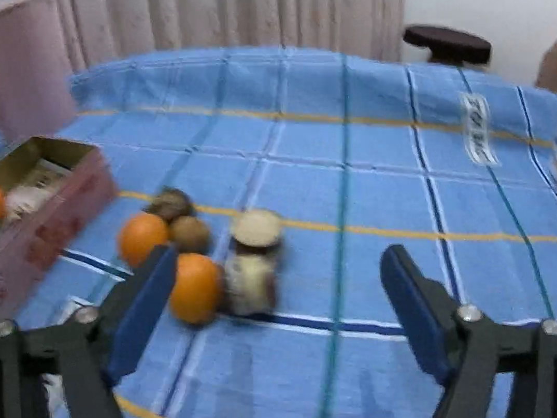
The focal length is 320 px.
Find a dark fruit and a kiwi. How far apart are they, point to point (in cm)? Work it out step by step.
Dark fruit: pixel (170, 204), depth ≈ 22.3 cm
Kiwi: pixel (189, 235), depth ≈ 20.1 cm
Difference across the image ≈ 2.7 cm
Depth difference = 22.3 - 20.1 = 2.2 cm
Straight-line distance = √(difference across the image² + depth difference²) = √(2.7² + 2.2²) = 3.5 cm
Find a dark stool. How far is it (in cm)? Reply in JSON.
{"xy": [447, 40], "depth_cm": 162.7}
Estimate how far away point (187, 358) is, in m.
0.144
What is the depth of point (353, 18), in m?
1.863
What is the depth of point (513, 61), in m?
1.811
